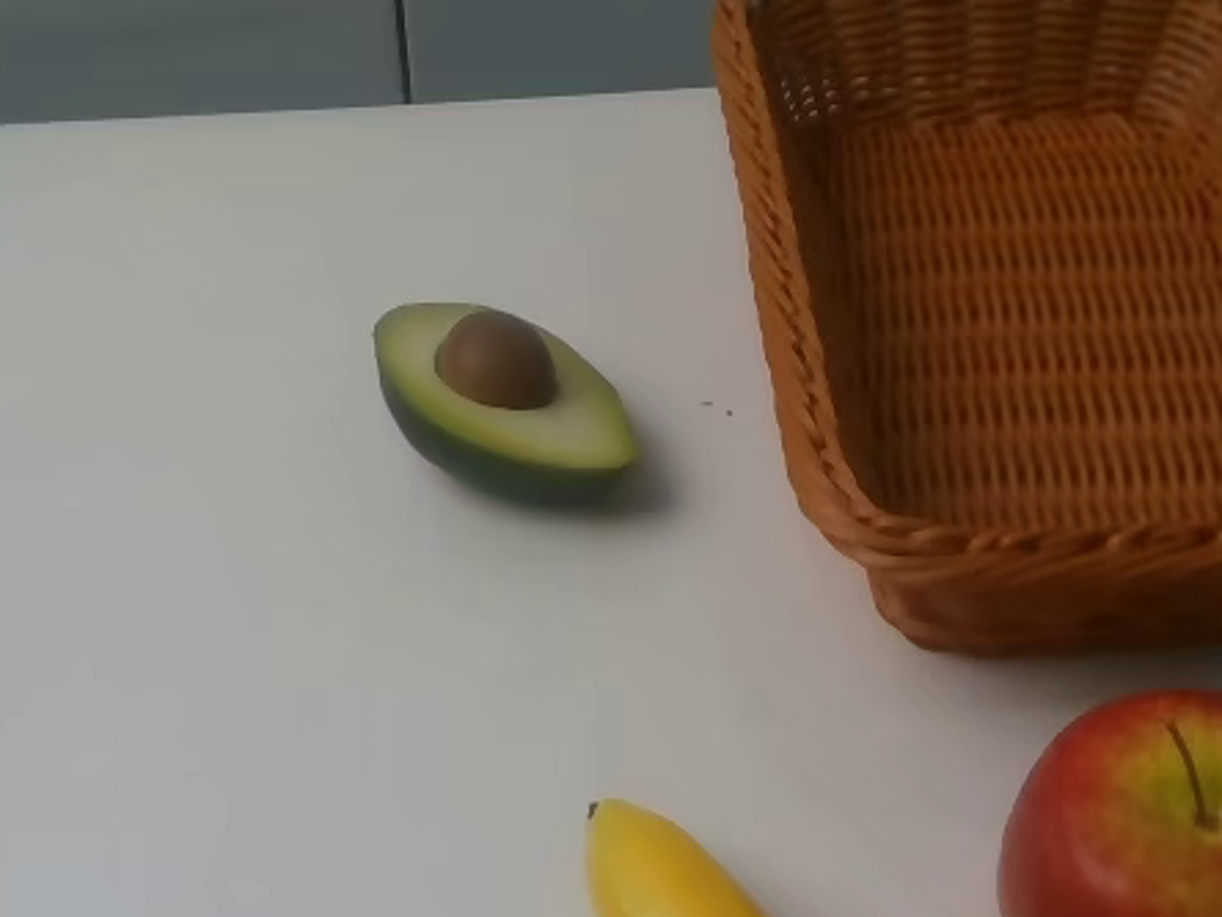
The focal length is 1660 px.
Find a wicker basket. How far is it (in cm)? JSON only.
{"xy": [1036, 202], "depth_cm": 57.8}
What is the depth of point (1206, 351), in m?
0.528
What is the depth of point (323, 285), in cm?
59.3
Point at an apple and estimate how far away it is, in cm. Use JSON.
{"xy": [1165, 838], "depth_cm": 36.0}
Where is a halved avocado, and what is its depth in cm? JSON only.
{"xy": [560, 452], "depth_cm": 49.7}
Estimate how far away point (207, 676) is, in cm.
48.3
